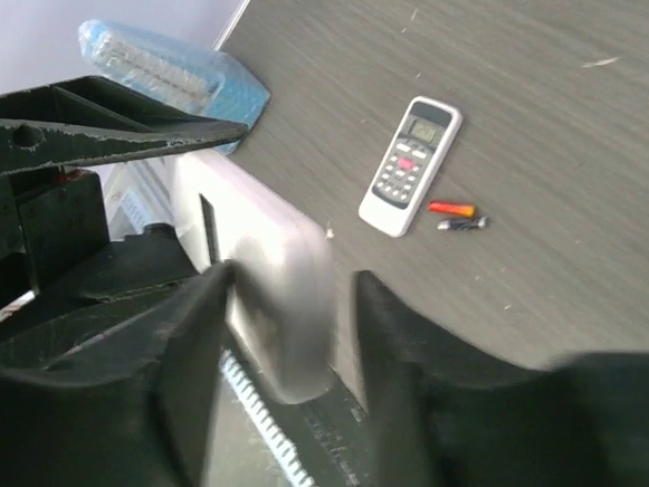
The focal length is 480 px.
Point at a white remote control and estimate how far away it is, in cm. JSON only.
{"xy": [430, 124], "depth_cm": 45.5}
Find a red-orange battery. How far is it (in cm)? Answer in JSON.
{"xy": [440, 207], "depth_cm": 44.9}
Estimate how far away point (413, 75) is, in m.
0.490
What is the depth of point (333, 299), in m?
0.126
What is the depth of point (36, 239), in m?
0.204
